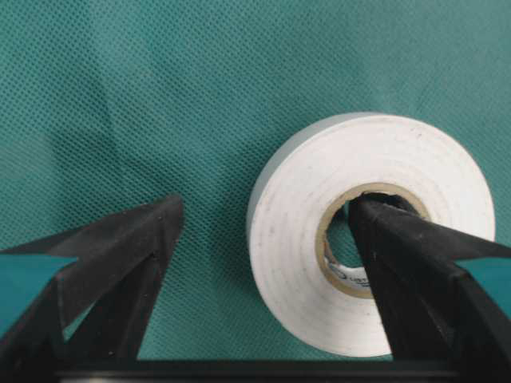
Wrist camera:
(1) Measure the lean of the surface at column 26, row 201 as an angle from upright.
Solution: 90 degrees
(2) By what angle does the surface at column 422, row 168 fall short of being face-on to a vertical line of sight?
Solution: 1 degree
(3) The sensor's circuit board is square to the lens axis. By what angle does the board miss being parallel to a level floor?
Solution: 14 degrees
